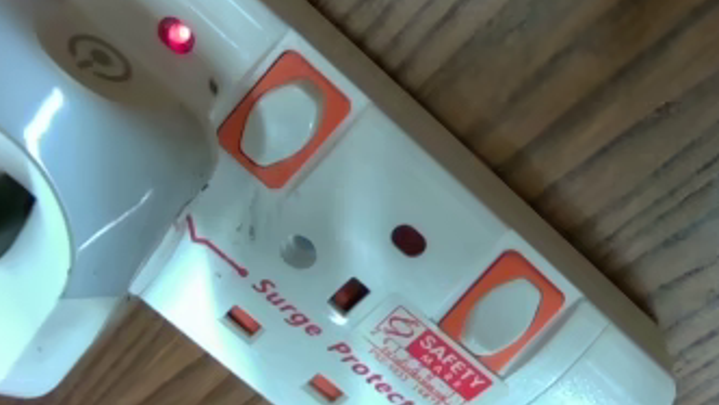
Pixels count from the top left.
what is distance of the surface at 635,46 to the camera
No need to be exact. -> 13cm
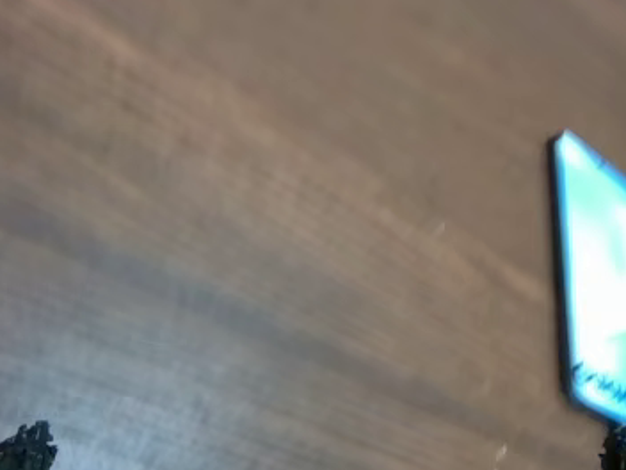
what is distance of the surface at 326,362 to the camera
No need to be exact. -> 18cm
